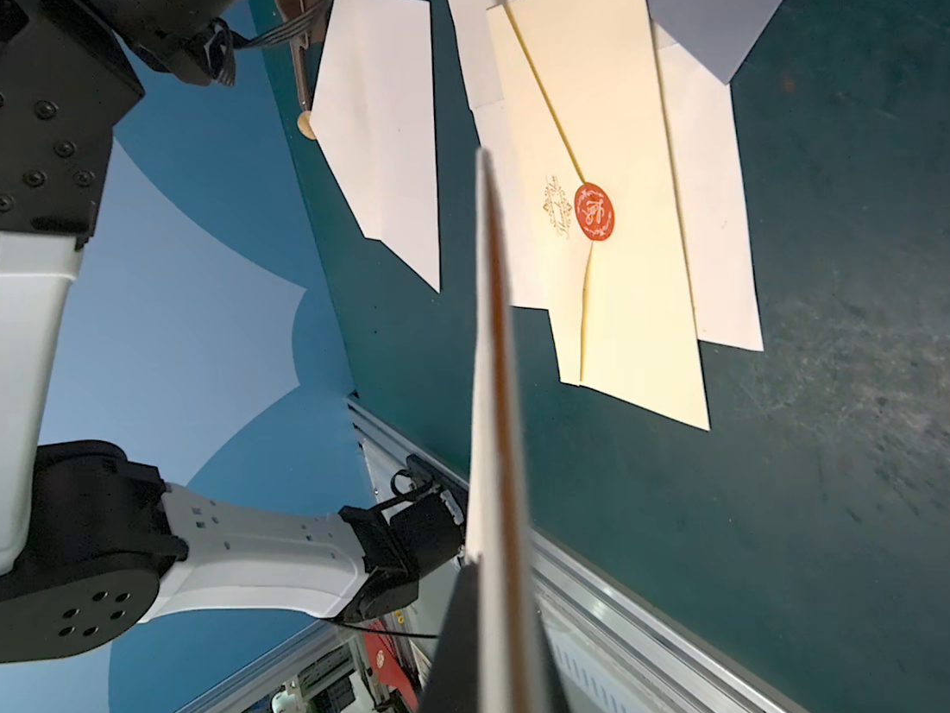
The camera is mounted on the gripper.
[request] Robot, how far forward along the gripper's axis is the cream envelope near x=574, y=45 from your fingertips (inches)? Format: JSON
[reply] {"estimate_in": 9.6}
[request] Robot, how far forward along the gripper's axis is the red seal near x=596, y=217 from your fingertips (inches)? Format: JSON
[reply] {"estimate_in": 9.0}
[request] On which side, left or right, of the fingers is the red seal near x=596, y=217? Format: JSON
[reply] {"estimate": "right"}
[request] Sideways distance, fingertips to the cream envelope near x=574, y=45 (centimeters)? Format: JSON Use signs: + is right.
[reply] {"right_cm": 4.4}
